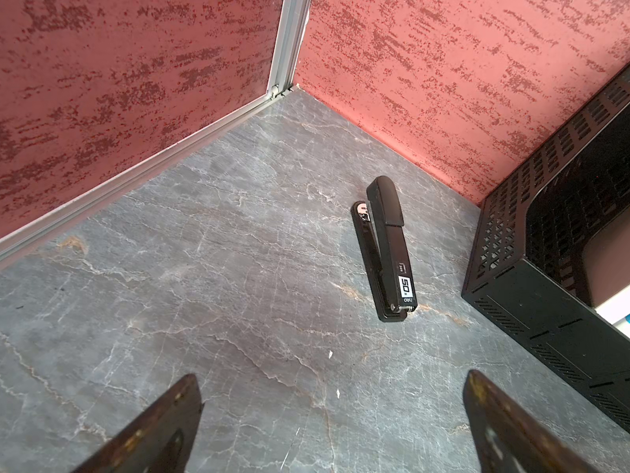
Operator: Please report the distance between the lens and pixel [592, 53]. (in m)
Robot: 0.322
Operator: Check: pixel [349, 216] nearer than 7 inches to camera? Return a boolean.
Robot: False
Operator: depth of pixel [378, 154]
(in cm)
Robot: 44.8
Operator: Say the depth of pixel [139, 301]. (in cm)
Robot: 21.3
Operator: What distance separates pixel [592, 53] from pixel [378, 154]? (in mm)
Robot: 299
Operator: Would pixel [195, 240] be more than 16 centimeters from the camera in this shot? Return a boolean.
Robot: True
